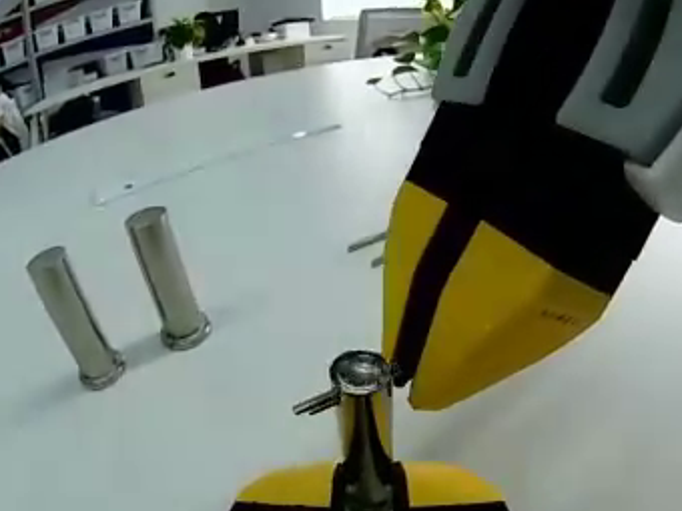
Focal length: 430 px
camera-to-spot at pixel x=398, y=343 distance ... 4 inches
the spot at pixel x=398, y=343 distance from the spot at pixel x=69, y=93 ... 144 inches
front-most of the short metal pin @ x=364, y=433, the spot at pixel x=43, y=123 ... the short metal pin @ x=364, y=433
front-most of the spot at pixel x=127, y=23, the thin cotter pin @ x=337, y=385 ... the thin cotter pin @ x=337, y=385
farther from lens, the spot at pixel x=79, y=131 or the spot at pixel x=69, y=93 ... the spot at pixel x=69, y=93
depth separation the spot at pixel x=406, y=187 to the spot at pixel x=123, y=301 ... 5 inches
